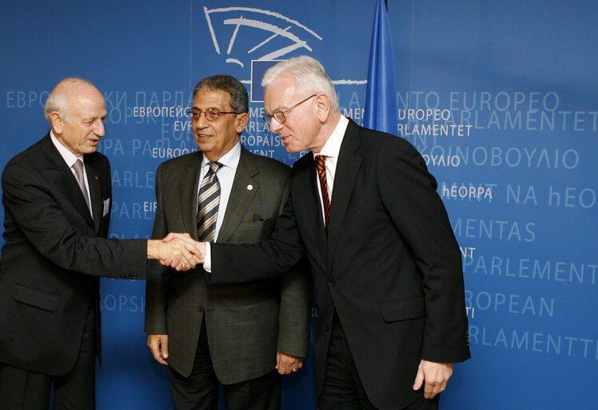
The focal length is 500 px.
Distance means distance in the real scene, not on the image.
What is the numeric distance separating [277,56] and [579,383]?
2415 millimetres

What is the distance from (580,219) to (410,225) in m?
1.43

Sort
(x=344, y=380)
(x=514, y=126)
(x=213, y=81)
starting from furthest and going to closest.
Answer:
1. (x=514, y=126)
2. (x=213, y=81)
3. (x=344, y=380)

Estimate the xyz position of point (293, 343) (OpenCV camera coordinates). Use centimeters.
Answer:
(-2, 58, 209)

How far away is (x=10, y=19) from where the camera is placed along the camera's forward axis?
329 centimetres

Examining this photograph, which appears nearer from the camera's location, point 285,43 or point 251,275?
point 251,275

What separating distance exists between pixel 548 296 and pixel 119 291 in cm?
255

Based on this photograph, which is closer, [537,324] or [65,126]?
[65,126]

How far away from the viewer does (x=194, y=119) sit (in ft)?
7.19

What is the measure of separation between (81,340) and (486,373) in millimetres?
2087

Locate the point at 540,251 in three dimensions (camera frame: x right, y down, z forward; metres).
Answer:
(1.26, 0.24, 2.59)

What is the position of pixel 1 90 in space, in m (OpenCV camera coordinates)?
(-1.98, -0.77, 3.31)

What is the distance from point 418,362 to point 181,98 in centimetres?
213

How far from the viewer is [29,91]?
327 centimetres

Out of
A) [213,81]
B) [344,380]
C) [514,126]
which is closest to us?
[344,380]

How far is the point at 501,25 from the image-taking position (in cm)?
257

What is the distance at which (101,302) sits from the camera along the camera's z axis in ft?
10.6

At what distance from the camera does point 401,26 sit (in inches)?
107

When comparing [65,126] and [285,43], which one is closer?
[65,126]

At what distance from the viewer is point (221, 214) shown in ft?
7.04

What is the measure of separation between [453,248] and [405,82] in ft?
4.55

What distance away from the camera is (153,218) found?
3176 mm

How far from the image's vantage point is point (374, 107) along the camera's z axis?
8.41ft
